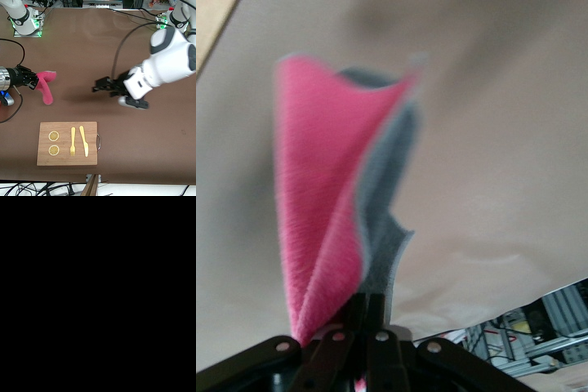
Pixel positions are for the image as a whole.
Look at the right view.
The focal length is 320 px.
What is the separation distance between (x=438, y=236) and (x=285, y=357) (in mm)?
530

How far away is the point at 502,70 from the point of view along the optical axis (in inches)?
15.59

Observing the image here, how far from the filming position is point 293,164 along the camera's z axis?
0.200 meters

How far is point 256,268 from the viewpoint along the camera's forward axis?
0.668 meters

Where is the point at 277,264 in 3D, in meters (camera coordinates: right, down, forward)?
(-0.242, 0.145, 0.662)

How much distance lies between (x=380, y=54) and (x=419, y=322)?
728mm

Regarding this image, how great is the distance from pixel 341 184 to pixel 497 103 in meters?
0.315

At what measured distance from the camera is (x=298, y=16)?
34.4 centimetres

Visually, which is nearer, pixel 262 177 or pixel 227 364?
pixel 227 364

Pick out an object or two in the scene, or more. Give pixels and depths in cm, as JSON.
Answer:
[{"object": "cloth", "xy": [323, 188], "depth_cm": 19.3}]

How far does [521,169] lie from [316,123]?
1.310 ft

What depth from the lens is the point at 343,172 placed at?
0.195 meters

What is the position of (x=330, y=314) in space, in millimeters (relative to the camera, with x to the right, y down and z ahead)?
(-28, 54, 142)

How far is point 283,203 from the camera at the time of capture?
0.193 meters

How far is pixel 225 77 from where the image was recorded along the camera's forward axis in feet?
1.266

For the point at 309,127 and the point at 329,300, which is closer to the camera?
the point at 329,300

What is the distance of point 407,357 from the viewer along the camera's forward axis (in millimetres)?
111

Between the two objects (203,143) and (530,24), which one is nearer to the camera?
(530,24)
